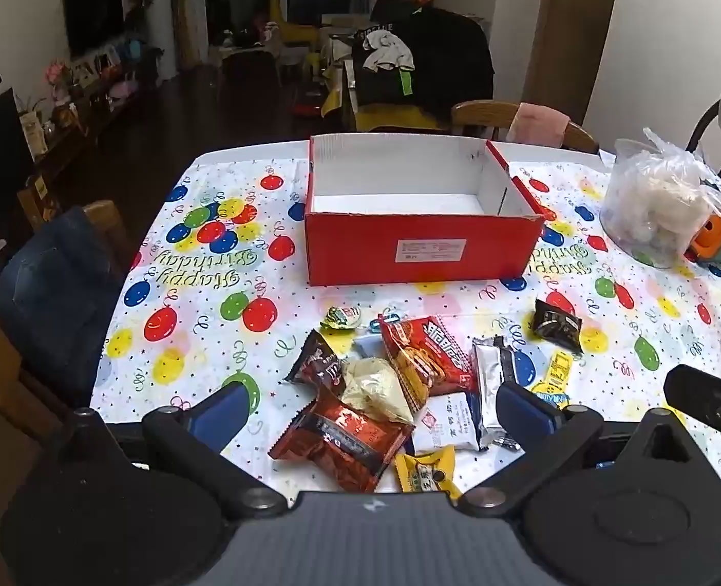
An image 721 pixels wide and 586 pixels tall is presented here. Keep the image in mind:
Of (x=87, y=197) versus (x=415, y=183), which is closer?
(x=415, y=183)

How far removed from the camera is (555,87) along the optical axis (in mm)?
2073

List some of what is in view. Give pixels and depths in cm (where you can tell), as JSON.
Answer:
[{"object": "dark red pack", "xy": [341, 434], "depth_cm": 29.5}, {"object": "red crinkly bag", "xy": [423, 356], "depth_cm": 34.5}, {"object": "open red box", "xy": [423, 248], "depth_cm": 43.3}, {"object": "silver wrapper", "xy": [490, 388]}, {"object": "black packet", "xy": [556, 325], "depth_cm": 40.6}, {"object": "pale cream pack", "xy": [377, 388], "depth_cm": 32.0}]

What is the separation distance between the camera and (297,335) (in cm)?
41.7

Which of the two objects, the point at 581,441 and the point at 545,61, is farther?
the point at 545,61

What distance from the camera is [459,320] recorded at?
1.434ft

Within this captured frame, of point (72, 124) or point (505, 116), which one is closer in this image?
point (505, 116)

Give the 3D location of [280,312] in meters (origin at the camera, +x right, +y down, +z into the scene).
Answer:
(-0.092, 0.022, 0.438)

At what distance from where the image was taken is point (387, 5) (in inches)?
129.63

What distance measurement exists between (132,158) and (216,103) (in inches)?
40.65

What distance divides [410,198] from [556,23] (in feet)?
7.231

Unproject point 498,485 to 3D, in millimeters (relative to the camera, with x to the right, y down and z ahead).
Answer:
(26, 36, 63)

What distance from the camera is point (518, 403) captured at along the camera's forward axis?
0.374 ft

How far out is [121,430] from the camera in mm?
85

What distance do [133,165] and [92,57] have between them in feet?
5.710

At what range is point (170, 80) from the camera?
363.4cm

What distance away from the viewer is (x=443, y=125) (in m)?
2.098

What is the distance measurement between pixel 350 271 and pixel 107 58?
4.090 m
